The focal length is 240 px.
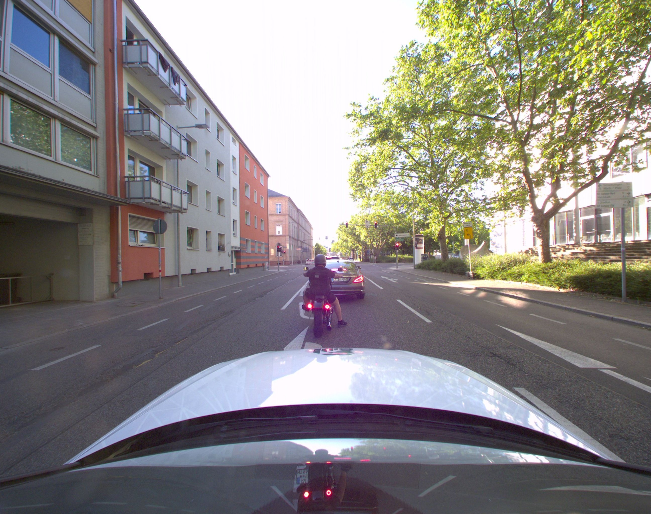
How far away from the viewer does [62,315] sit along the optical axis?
6950mm

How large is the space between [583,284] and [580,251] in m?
11.0

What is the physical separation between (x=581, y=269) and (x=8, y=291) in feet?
67.9

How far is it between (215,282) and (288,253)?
33.3 meters

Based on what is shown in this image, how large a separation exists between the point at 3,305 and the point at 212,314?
7.59m

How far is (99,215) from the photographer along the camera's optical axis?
9.09 m

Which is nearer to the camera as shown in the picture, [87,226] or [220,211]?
[87,226]

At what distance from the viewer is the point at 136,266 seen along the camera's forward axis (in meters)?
10.5

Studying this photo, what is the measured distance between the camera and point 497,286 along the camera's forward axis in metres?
11.2

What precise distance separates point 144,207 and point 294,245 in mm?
44423

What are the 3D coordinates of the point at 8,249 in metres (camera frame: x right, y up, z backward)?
(-11.99, 0.21, -9.09)

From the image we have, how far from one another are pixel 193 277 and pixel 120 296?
17.1 ft

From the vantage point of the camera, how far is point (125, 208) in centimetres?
1000

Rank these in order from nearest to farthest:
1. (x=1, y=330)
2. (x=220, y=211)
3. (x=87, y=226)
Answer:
(x=1, y=330) → (x=87, y=226) → (x=220, y=211)

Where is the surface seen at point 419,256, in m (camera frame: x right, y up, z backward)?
(11.64, -0.18, -31.82)

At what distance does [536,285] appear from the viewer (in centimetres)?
1050

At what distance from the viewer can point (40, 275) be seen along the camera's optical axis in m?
9.07

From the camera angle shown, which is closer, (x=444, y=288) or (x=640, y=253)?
(x=444, y=288)

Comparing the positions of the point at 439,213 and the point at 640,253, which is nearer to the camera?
the point at 640,253

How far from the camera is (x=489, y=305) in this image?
7597mm

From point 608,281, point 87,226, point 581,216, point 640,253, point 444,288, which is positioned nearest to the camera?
point 608,281

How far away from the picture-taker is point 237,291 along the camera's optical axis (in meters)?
11.8

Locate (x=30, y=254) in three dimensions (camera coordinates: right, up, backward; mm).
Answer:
(-11173, 26, -9092)
